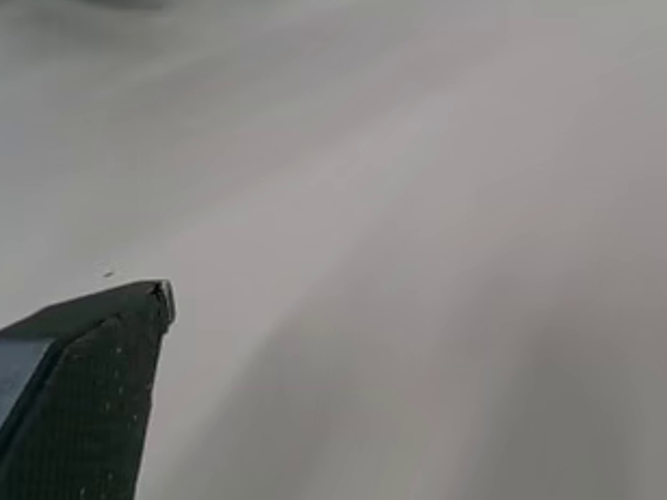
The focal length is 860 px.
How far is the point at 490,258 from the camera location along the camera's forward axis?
168 millimetres

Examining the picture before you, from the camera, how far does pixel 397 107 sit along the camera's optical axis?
8.60 inches

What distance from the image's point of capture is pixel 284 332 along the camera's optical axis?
15.7 centimetres

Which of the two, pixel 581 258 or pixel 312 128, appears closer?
pixel 581 258

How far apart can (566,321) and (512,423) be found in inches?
1.01

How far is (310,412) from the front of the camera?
5.58 inches

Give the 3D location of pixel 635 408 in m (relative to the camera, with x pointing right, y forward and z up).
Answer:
(0.049, 0.134, -0.026)

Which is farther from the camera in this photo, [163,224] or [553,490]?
[163,224]

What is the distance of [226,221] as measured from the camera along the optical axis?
0.609 feet

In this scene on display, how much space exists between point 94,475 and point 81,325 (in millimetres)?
14

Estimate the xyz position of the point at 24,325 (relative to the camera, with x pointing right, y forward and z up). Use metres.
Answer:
(-0.028, 0.081, -0.007)

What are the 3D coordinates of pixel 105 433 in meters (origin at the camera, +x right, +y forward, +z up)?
(-0.021, 0.084, -0.018)

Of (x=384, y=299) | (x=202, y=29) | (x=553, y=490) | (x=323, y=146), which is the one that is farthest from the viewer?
(x=202, y=29)

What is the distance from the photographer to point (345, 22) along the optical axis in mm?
259

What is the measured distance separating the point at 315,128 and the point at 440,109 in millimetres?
32

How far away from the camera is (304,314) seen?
0.160 metres

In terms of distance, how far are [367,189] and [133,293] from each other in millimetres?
100

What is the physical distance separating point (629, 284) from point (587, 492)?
4.8 cm

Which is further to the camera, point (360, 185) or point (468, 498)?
point (360, 185)

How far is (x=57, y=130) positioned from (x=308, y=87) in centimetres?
6.4

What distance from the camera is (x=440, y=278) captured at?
0.541 ft

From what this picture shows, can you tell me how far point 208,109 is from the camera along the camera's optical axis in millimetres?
224

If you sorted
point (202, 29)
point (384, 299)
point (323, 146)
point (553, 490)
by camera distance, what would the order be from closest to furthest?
point (553, 490), point (384, 299), point (323, 146), point (202, 29)
